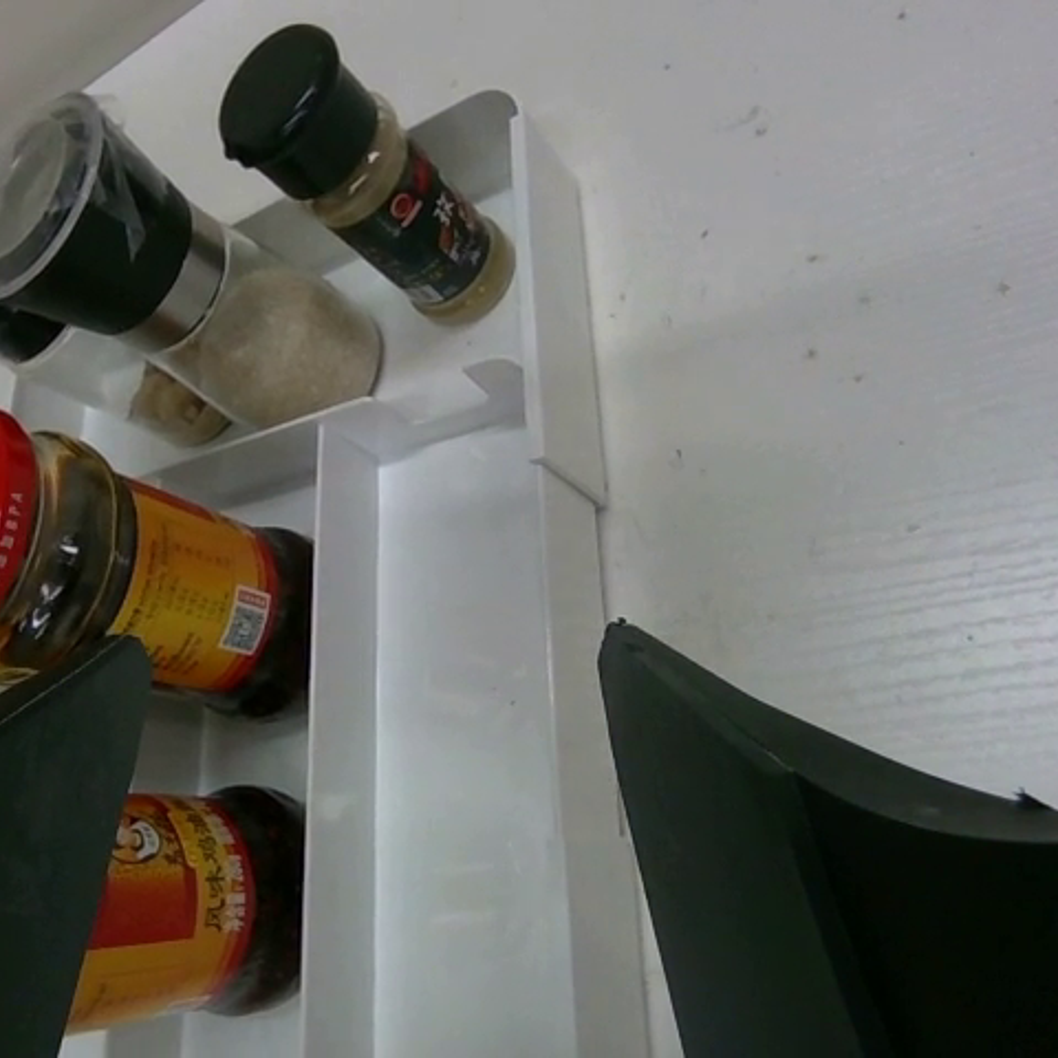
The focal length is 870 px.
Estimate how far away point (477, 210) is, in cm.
28.9
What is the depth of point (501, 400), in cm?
26.9
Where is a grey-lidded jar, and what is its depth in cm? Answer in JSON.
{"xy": [84, 241], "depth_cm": 23.3}
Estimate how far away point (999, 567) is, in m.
0.197
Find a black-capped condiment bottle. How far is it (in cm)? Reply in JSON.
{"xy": [300, 122], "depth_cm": 22.5}
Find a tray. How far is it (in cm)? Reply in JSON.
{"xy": [448, 761], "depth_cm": 26.1}
